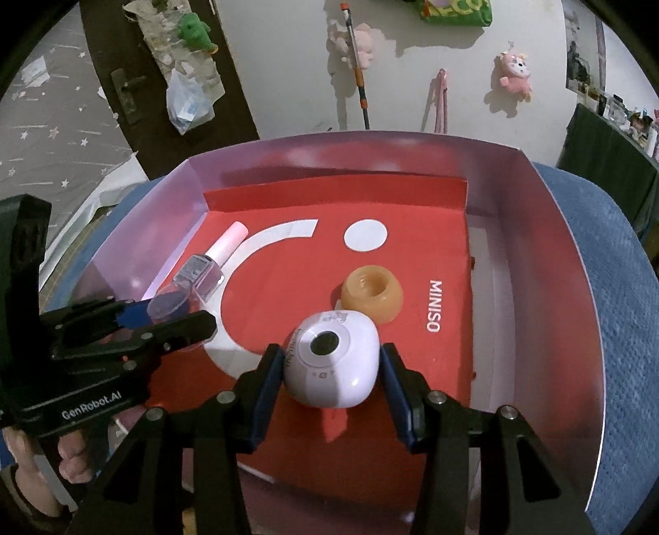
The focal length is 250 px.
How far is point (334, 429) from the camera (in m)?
0.112
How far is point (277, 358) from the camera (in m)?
0.107
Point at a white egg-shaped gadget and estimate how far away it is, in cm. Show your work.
Position in the image: (334, 362)
Endpoints: (285, 358), (379, 360)
Size in the image = sqrt((379 - 285)^2 + (360 - 358)^2) = 94 px
Actual size ≈ 4.2 cm
Depth = focal length * actual size / size in the image = 250 * 4.2 / 94 = 11.2 cm
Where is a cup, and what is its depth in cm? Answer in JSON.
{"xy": [173, 307], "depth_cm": 14.1}
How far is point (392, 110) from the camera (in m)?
1.020
